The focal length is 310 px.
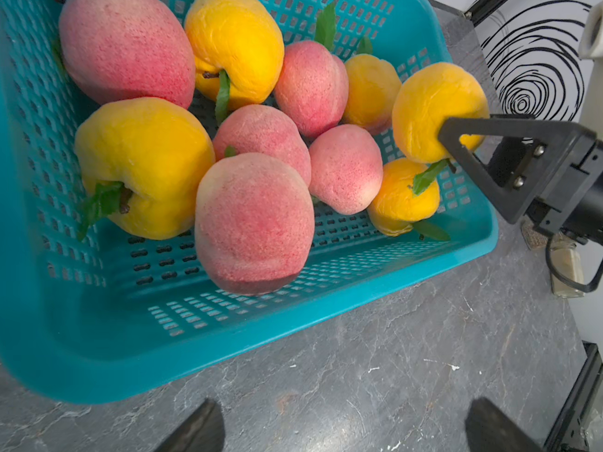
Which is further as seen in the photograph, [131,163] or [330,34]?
[330,34]

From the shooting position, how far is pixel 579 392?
19.62 inches

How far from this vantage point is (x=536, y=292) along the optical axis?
509 millimetres

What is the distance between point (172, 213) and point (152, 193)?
0.051ft

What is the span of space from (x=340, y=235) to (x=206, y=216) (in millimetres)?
173

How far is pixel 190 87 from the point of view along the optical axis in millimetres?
226

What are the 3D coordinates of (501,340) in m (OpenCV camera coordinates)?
(0.300, 0.161, 0.423)

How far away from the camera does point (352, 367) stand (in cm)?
29.4

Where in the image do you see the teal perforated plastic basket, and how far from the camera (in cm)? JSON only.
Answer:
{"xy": [142, 378], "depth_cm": 12.9}

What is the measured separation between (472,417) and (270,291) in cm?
13.0

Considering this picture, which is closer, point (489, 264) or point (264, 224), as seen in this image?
point (264, 224)

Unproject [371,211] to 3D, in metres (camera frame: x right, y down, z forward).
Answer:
(0.074, -0.013, 0.312)

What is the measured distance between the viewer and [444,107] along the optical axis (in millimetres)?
223

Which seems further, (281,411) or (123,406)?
(281,411)

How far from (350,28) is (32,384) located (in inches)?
13.57

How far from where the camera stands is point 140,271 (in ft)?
0.76

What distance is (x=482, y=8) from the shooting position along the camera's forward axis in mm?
641

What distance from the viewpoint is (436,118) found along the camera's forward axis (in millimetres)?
228

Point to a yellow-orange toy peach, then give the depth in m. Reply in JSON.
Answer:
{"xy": [436, 109], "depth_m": 0.226}
